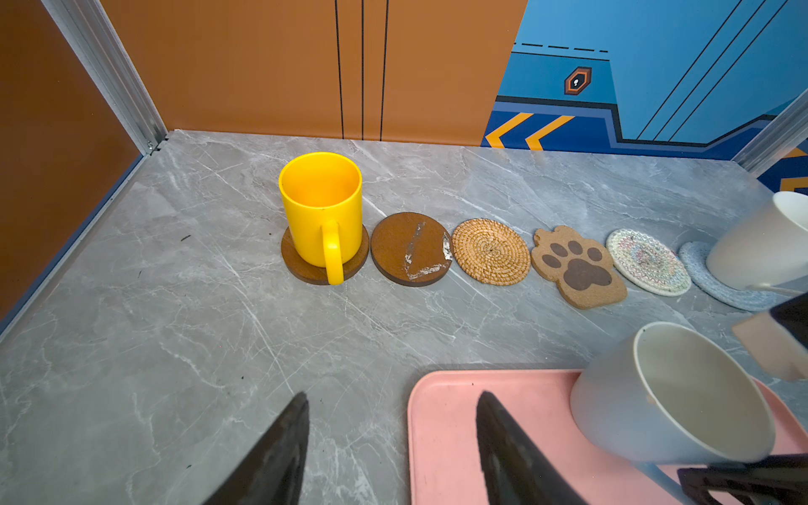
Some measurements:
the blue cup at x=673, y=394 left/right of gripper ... Right
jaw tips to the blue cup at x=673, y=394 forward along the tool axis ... 0.094 meters
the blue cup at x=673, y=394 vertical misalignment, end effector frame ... Down: 0.119 meters
